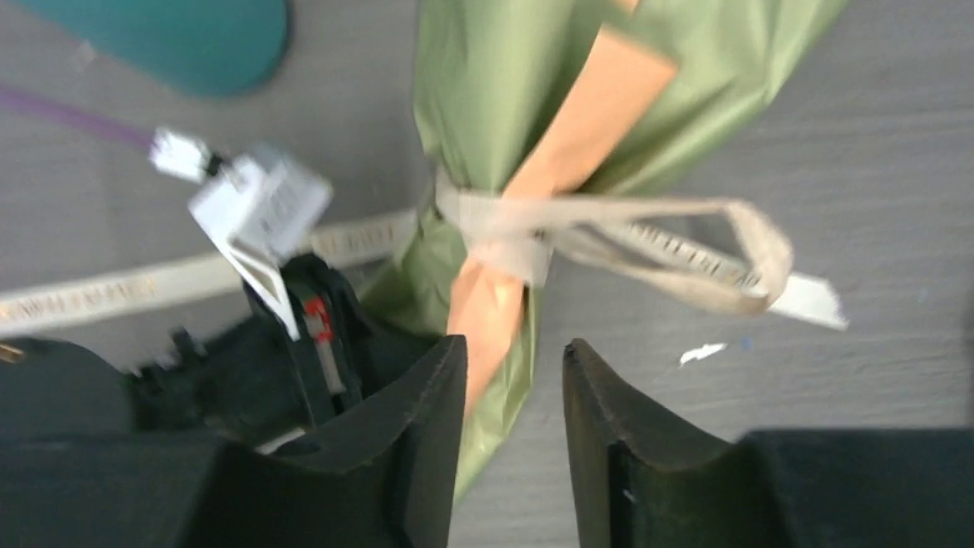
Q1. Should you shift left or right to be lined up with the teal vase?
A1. left

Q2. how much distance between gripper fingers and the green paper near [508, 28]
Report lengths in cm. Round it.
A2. 15

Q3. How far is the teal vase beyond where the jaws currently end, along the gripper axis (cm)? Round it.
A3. 19

